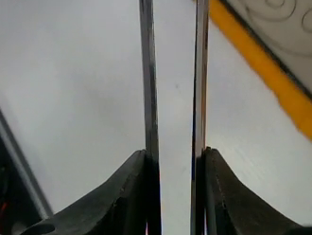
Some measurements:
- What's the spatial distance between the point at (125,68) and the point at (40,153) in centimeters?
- Just about 17.6 cm.
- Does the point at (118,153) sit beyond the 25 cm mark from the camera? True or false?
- true
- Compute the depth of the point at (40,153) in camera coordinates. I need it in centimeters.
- 51.8 cm.
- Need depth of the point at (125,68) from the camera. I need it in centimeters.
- Roughly 44.4 cm from the viewpoint.
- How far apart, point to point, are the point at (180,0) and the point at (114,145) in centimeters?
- ~18.3 cm
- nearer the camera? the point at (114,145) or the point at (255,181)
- The point at (255,181) is closer to the camera.
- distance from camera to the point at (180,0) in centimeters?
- Approximately 40.6 cm.
